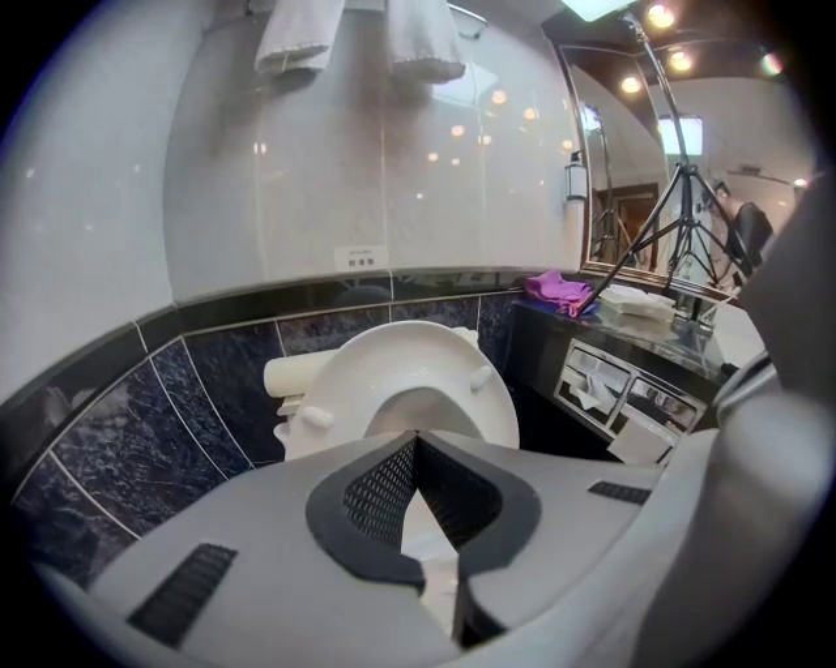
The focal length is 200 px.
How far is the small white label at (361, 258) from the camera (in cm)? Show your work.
True span ≈ 10.2 cm
Opposite edges: (333, 260), (387, 257)
Span in the image = √((387 - 333)² + (260 - 257)²) = 54 px
Depth = focal length · true span / span in the image = 200 · 10.2 / 54 = 37.8 cm
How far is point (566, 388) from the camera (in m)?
0.398
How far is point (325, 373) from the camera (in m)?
0.197
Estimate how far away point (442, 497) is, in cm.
8.0
